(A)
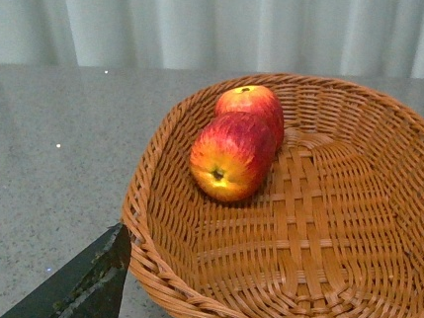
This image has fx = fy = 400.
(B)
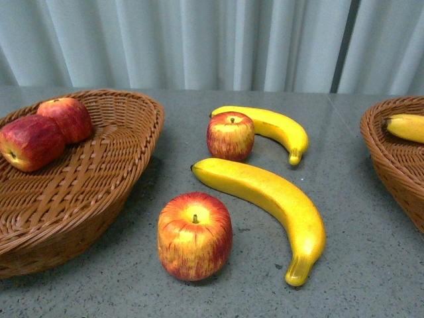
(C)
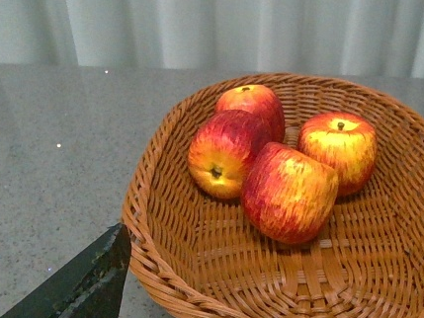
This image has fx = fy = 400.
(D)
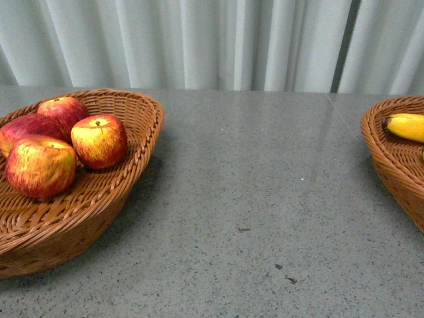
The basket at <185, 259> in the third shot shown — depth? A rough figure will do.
27 cm
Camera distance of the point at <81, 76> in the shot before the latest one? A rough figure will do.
66 cm
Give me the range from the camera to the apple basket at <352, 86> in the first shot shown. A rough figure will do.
41 cm
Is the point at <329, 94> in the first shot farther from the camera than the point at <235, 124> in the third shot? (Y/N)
Y
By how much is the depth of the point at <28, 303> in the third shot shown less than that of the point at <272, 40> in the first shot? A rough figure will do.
56 cm
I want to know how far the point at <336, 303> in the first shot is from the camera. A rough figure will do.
24 cm
